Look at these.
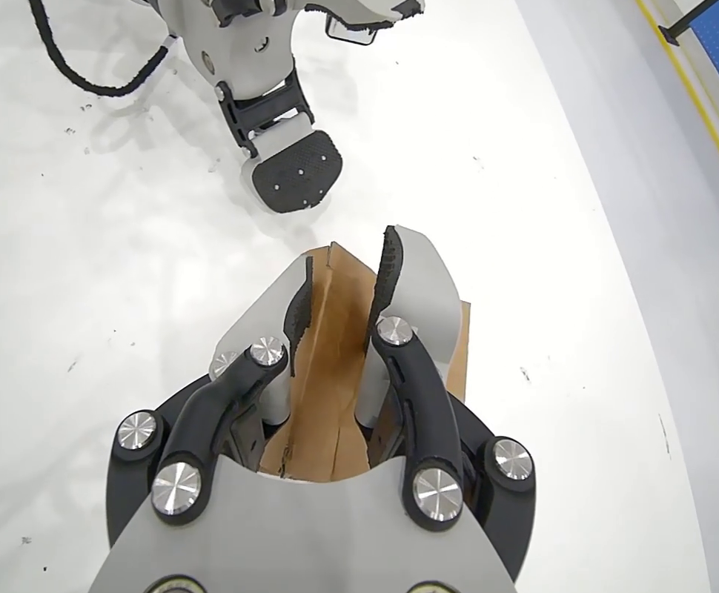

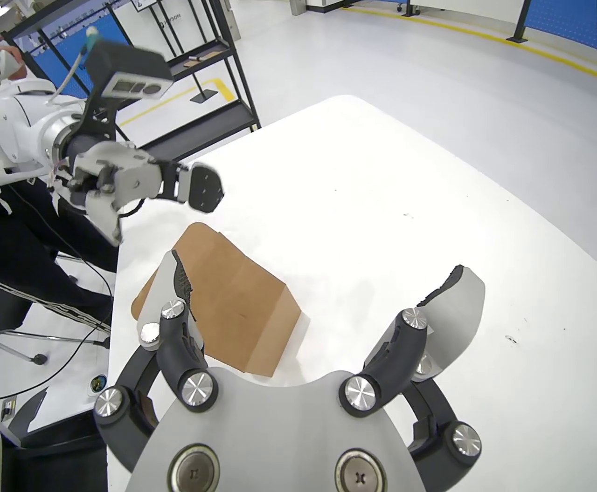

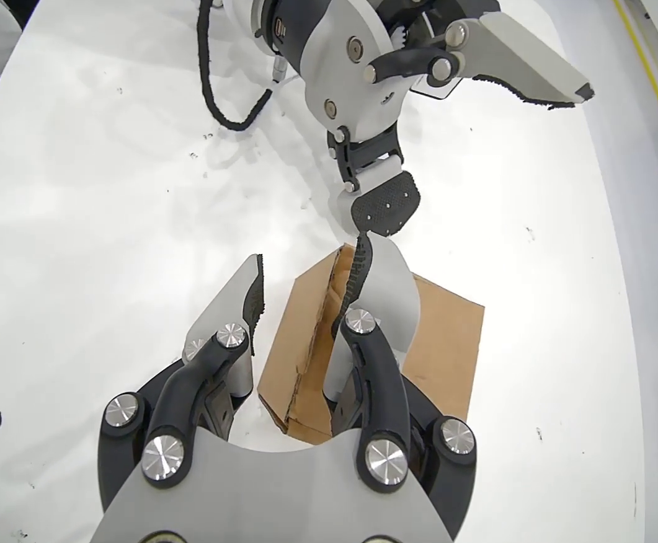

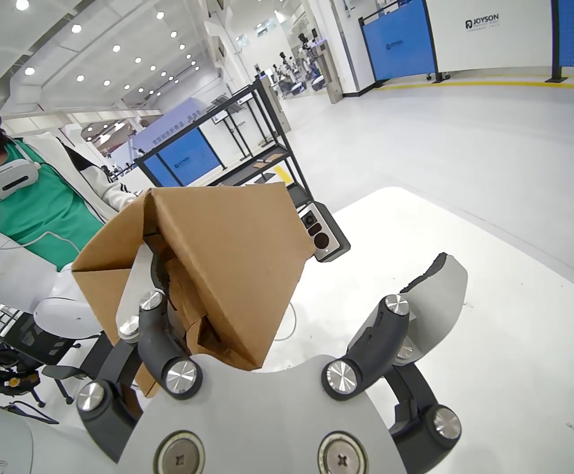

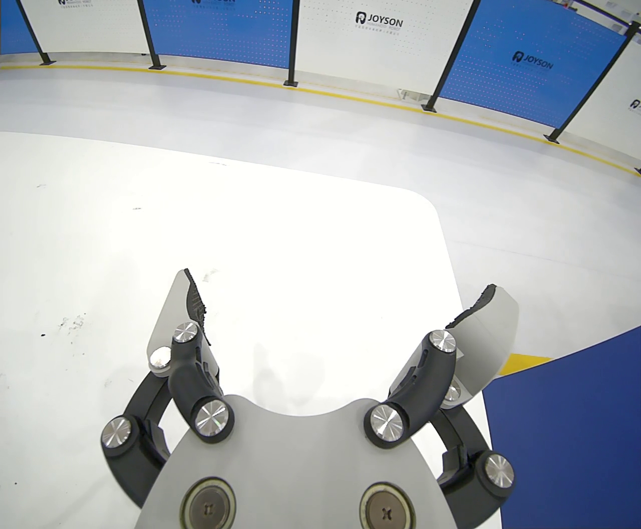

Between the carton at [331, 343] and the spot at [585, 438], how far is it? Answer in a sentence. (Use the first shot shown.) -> I'd say 245 mm.
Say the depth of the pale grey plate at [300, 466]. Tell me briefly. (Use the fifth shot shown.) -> 52 mm from the camera.
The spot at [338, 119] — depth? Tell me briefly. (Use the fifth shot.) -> Roughly 1918 mm from the viewpoint.
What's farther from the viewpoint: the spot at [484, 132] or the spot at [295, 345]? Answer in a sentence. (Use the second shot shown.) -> The spot at [484, 132] is the farther one.
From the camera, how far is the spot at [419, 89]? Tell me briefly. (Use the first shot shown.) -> Estimated at 302 mm.
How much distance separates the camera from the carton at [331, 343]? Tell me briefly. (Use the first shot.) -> Maybe 133 mm.
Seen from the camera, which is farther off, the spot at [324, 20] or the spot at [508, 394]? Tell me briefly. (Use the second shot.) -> the spot at [324, 20]
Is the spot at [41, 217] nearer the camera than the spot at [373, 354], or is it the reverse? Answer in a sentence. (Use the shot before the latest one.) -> The closer one is the spot at [373, 354].
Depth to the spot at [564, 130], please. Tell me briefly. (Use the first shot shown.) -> Roughly 356 mm.
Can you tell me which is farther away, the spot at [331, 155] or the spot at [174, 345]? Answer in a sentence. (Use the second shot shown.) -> The farther one is the spot at [331, 155].
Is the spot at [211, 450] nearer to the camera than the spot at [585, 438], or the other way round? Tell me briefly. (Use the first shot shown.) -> the spot at [211, 450]
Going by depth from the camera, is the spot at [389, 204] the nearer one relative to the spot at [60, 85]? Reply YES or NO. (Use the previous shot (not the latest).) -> YES.
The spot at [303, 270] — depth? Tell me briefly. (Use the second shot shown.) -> Approximately 299 mm.
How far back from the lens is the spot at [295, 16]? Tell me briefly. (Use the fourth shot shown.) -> 4132 mm, roughly.
